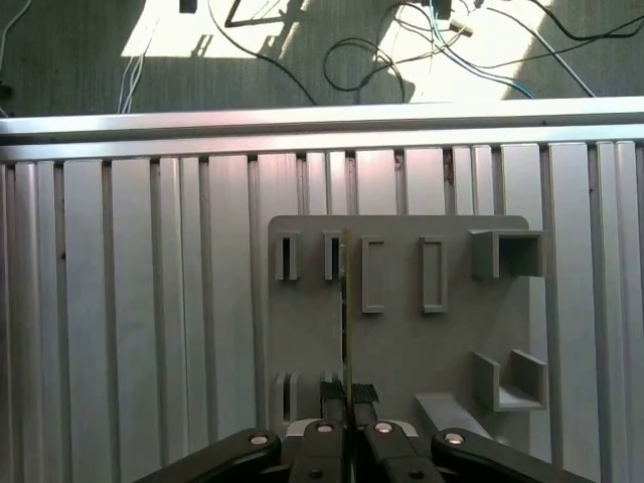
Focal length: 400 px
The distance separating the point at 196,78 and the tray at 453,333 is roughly 112.2 centimeters.
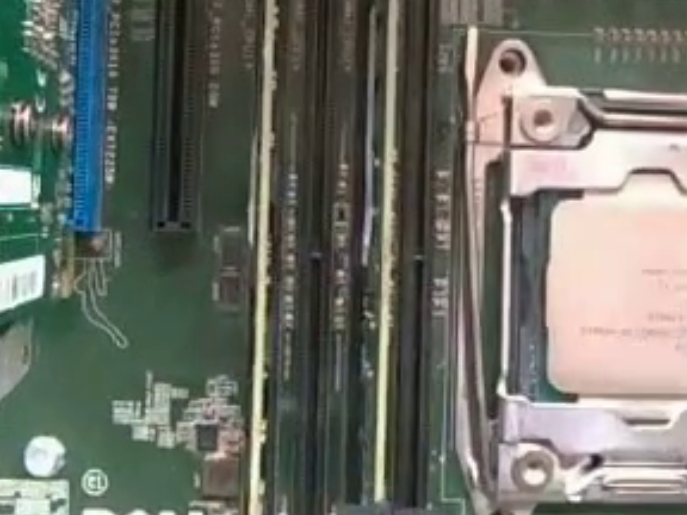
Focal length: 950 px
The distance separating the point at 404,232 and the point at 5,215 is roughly 8.1 centimeters.
